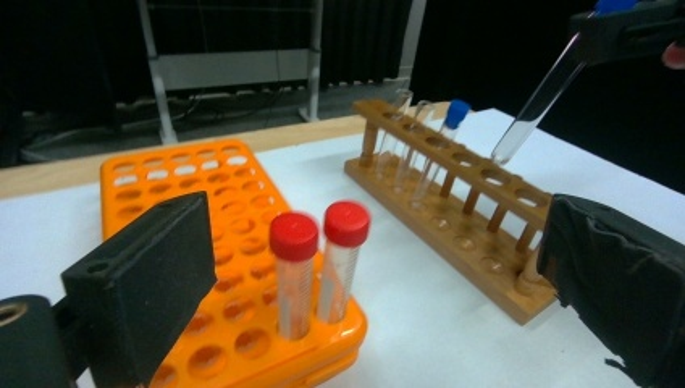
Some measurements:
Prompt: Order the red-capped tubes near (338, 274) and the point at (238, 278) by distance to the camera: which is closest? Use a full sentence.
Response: Of the red-capped tubes near (338, 274) and the point at (238, 278), the one in front from the camera's view is the red-capped tubes near (338, 274).

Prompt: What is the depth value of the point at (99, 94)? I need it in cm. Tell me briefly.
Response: The depth of the point at (99, 94) is 140.4cm.

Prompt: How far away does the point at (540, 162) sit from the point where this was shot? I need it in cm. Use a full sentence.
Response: In camera coordinates, the point at (540, 162) has a depth of 48.4cm.

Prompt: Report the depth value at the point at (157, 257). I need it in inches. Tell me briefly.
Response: The camera is separated from the point at (157, 257) by 2.7in.

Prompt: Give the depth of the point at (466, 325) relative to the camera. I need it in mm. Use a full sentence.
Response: Seen from the camera, the point at (466, 325) lies at a depth of 256mm.

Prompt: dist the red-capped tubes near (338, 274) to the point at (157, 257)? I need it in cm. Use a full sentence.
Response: The estimated distance from the point at (157, 257) to the red-capped tubes near (338, 274) is 10.8cm.

